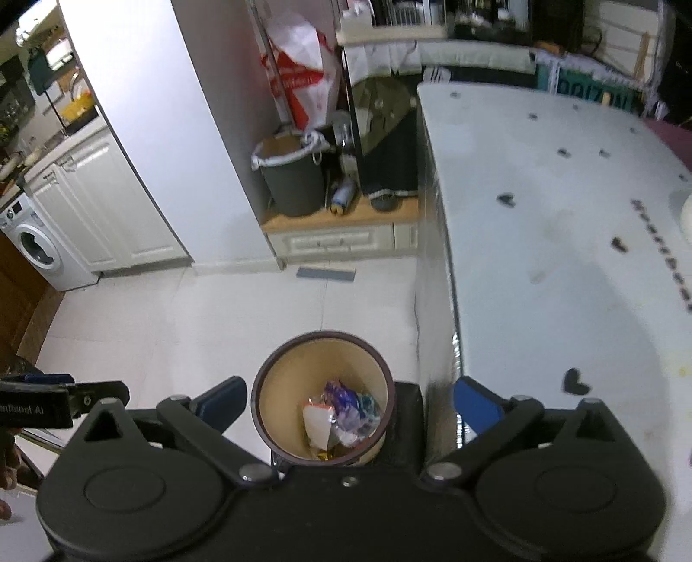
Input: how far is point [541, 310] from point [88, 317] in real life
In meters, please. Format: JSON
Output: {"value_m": 2.052}
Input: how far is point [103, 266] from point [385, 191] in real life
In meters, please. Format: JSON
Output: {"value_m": 1.601}
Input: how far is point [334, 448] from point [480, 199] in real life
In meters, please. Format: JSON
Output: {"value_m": 0.563}
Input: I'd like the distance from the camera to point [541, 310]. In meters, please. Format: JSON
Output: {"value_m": 0.276}
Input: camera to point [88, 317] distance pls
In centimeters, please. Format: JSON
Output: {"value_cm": 140.4}
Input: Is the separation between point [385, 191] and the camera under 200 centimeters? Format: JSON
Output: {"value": true}
